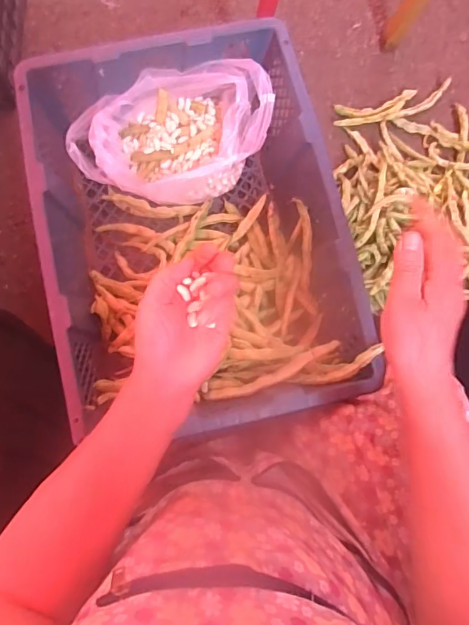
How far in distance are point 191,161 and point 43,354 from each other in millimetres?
342

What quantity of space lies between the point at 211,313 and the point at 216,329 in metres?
0.022

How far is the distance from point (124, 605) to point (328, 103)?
0.997 meters

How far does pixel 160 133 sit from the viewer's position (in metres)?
0.638

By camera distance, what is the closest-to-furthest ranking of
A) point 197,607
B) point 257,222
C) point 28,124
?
point 197,607
point 28,124
point 257,222

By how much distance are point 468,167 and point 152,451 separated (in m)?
0.944

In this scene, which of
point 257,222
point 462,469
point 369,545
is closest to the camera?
point 462,469

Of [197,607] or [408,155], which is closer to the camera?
[197,607]

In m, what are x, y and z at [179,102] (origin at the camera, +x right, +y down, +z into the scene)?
(-0.081, -0.301, 0.630)

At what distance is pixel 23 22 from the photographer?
962mm

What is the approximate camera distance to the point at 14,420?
468mm

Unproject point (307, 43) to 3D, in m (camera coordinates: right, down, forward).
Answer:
(0.161, -0.615, 1.028)

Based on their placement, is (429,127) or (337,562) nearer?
(337,562)

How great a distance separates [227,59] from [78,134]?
0.230 metres

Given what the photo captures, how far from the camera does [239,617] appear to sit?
0.988 ft

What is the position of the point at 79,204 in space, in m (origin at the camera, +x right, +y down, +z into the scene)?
(-0.231, -0.162, 0.648)

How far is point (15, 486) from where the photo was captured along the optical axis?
465 mm

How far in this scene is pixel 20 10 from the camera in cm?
95.1

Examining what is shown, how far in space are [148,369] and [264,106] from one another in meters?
0.411

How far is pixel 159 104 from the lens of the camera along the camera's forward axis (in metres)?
0.631

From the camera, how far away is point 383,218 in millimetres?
936

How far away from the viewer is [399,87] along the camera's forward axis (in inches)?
41.23

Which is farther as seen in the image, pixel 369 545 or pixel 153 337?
pixel 369 545
